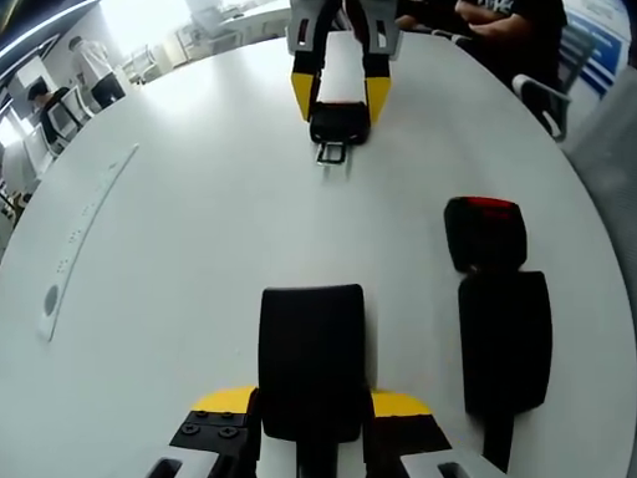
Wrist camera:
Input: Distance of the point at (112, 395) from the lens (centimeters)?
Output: 12
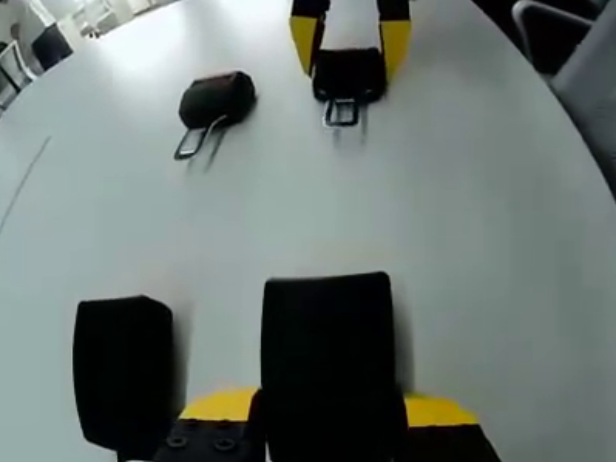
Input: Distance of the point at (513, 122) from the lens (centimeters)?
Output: 20
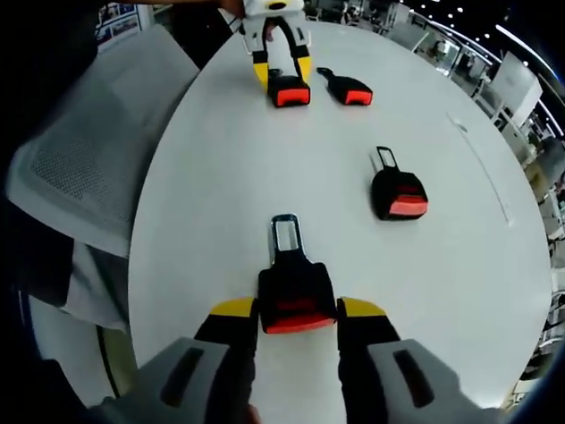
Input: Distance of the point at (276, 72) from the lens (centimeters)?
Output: 29
